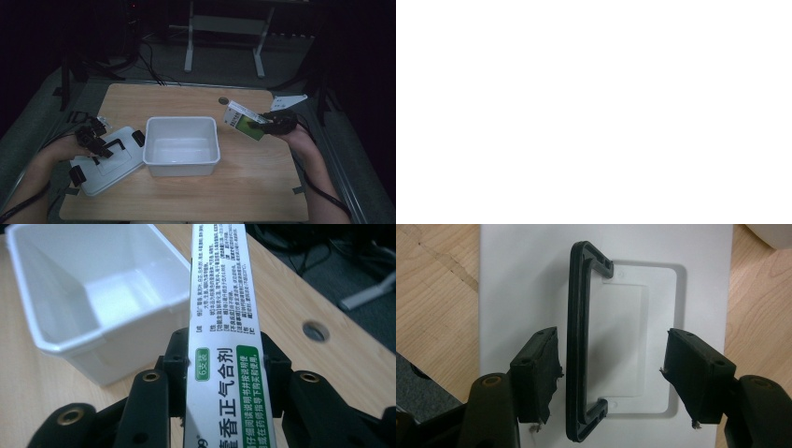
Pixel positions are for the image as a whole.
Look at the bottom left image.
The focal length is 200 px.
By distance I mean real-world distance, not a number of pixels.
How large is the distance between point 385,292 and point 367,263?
0.287m

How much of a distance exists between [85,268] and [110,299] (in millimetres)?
70

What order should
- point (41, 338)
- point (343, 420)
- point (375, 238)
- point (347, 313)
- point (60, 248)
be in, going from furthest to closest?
point (375, 238), point (347, 313), point (60, 248), point (41, 338), point (343, 420)

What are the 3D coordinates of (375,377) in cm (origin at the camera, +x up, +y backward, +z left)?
(-6.7, -32.4, -28.5)

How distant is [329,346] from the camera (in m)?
0.353

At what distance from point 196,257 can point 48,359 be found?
1.033 ft

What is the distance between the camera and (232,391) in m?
0.070

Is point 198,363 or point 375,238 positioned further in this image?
point 375,238

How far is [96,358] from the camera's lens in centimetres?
22.6

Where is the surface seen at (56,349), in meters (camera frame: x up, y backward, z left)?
(-0.012, -0.180, 0.126)

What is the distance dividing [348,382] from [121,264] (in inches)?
17.85

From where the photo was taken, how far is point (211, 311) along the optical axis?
0.282 ft

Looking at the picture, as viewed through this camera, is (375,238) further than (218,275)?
Yes

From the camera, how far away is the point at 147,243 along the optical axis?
1.109 ft

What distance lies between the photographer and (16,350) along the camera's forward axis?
1.026 ft

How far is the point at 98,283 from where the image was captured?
0.400 metres

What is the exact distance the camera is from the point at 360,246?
1.456 meters
